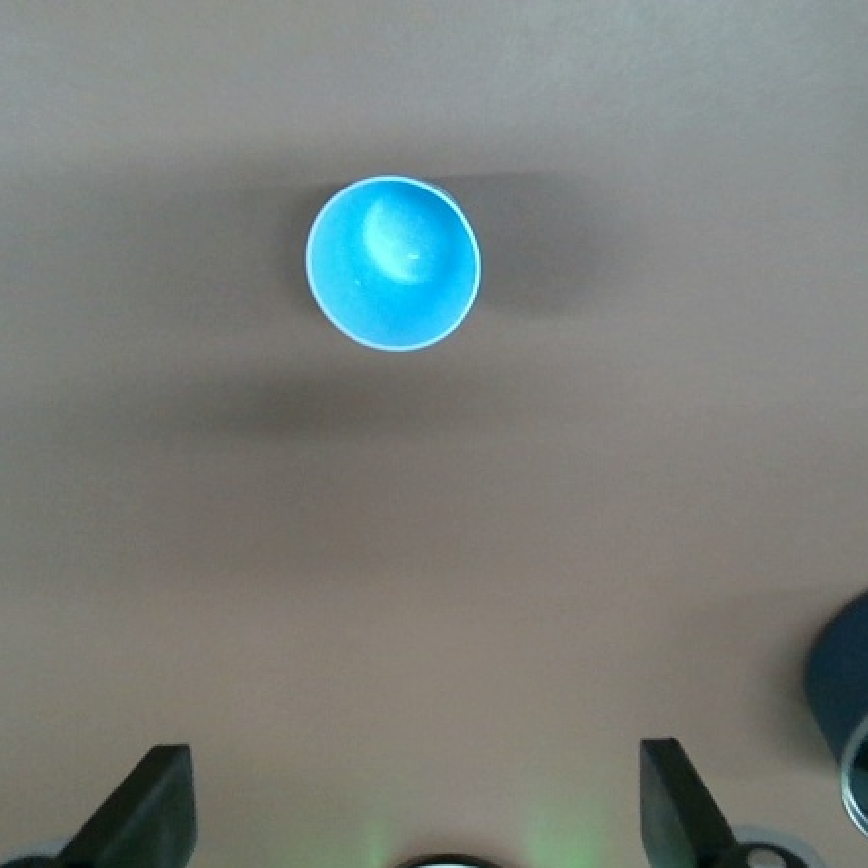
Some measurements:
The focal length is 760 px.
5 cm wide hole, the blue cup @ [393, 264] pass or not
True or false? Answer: False
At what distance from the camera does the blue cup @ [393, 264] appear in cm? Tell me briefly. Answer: The blue cup @ [393, 264] sits about 40.4 cm away.
